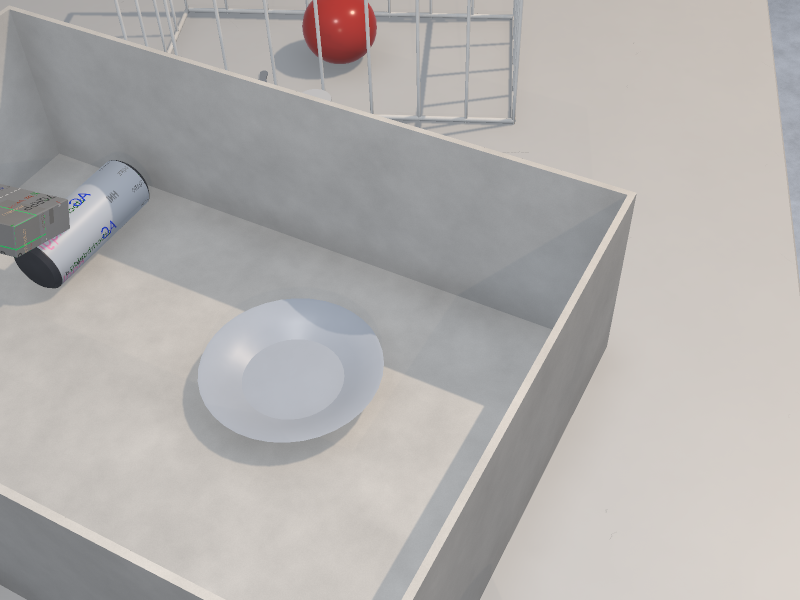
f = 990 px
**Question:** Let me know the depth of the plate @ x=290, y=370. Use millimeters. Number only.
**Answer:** 820

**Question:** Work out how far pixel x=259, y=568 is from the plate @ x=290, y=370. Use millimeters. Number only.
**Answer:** 177

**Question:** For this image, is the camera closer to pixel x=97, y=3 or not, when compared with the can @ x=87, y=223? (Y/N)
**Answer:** N

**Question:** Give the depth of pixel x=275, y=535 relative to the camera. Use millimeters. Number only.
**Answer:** 720

